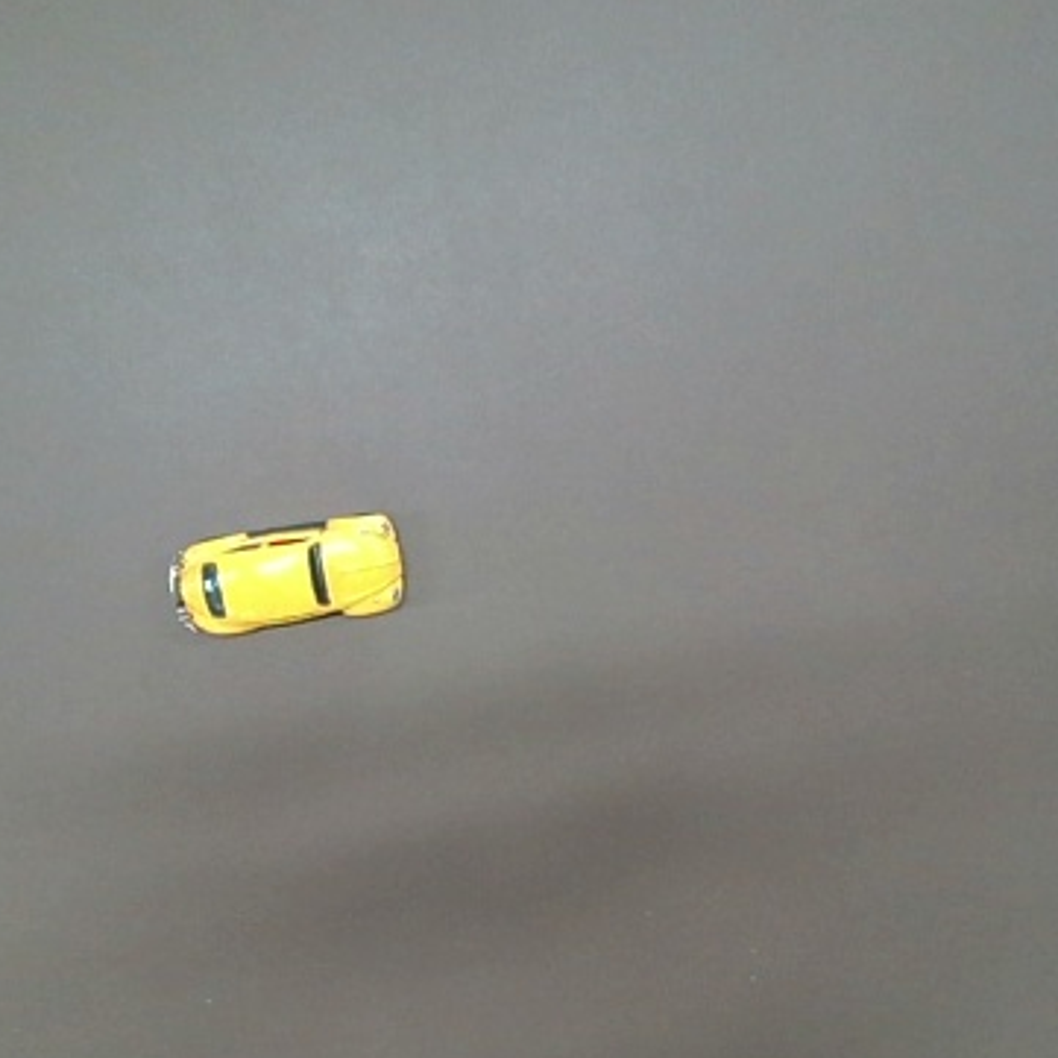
Operator: How about the yellow beetle car, does it exceed 0.091 m across? Format: JSON
Robot: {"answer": false}
Operator: How long is the yellow beetle car at its longest point? I need it in m. Format: JSON
Robot: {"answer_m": 0.110}
Operator: Let me know the depth of the yellow beetle car. I need it in m. Format: JSON
Robot: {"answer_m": 0.524}
